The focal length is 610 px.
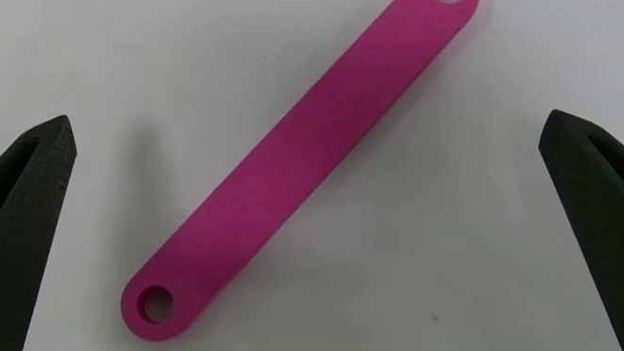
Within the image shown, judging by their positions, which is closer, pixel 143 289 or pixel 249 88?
pixel 143 289

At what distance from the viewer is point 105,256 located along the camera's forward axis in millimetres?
154

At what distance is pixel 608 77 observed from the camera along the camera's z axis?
0.168m

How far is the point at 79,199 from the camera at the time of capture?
0.157 metres

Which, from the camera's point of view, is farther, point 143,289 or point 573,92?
point 573,92

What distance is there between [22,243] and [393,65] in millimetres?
100

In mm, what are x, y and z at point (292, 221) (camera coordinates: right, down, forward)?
(-5, 12, 157)

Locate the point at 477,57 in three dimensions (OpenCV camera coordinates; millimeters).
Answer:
(44, -32, 168)

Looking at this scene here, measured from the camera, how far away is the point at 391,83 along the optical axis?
6.16 inches

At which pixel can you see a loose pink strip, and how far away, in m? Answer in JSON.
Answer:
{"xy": [301, 149], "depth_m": 0.151}

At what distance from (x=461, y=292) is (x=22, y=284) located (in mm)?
102

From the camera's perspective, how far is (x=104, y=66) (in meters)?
0.166

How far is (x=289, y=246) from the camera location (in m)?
0.155

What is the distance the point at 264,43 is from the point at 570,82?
82mm

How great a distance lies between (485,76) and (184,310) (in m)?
0.099

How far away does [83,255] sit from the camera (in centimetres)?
15.3

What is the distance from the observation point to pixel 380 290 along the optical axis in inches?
6.03
